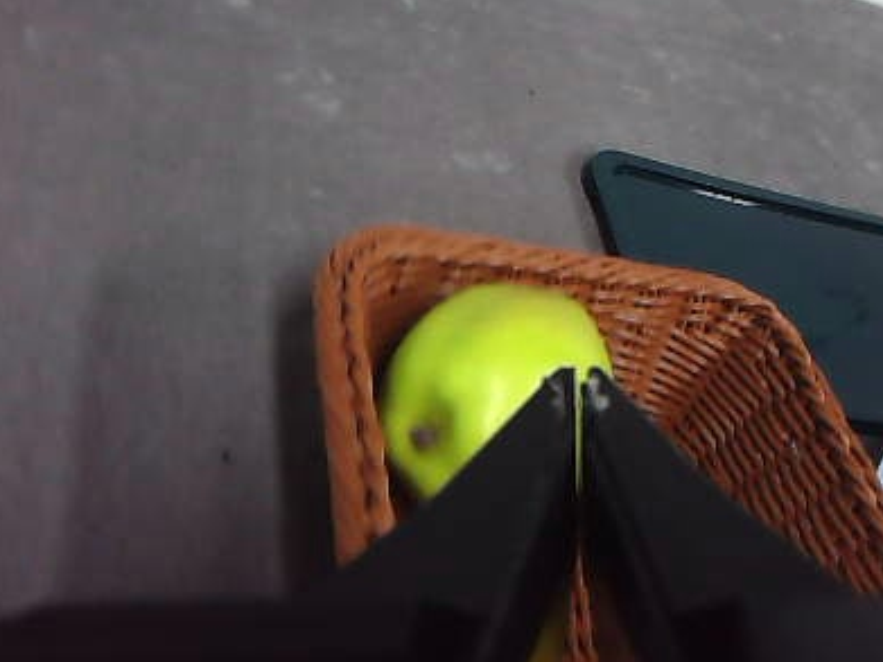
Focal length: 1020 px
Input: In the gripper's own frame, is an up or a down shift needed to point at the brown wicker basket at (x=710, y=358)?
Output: down
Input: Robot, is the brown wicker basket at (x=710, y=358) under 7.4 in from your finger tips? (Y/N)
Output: N
